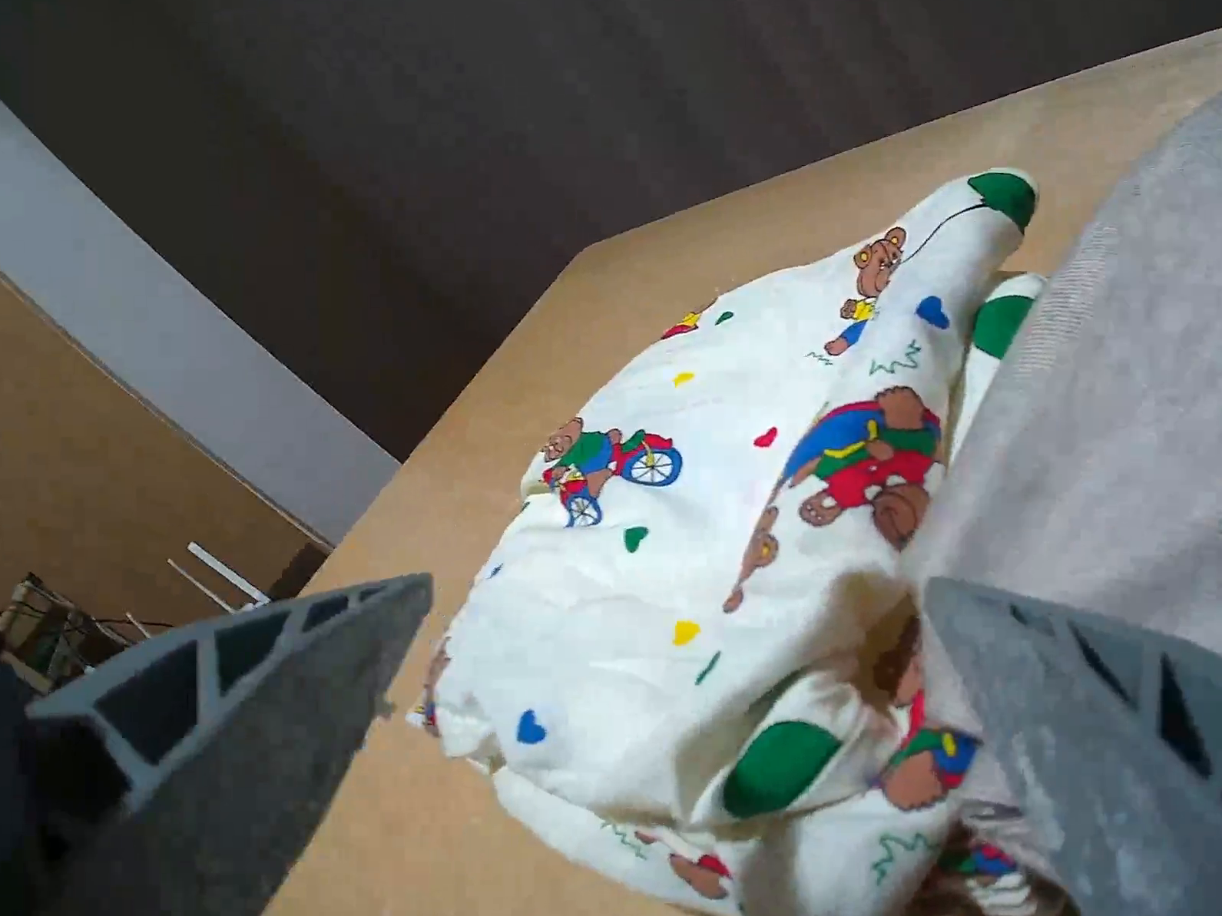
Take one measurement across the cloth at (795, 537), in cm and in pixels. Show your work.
Actual span ≈ 21.3 cm
Endpoints: (627, 884), (971, 177)
Apparent span = sqrt((971 - 627)^2 + (884 - 177)^2) = 786 px
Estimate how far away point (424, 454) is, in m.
0.57
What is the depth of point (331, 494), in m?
1.45
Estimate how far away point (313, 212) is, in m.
2.00
